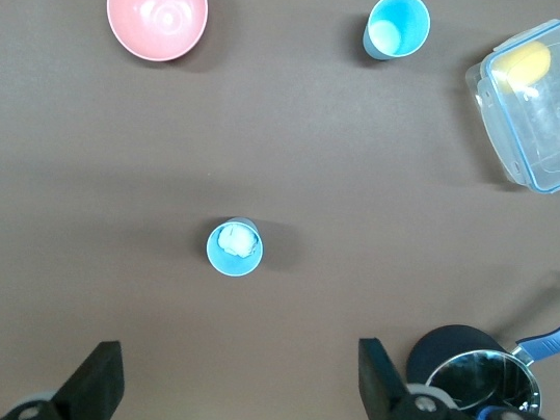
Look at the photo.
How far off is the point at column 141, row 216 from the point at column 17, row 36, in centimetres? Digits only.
32.2
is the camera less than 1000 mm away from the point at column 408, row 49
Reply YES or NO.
YES
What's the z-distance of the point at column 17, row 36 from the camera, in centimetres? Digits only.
57.1
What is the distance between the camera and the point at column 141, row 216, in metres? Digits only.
0.621
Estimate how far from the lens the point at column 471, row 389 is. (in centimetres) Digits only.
60.2
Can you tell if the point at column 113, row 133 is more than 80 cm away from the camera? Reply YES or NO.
NO
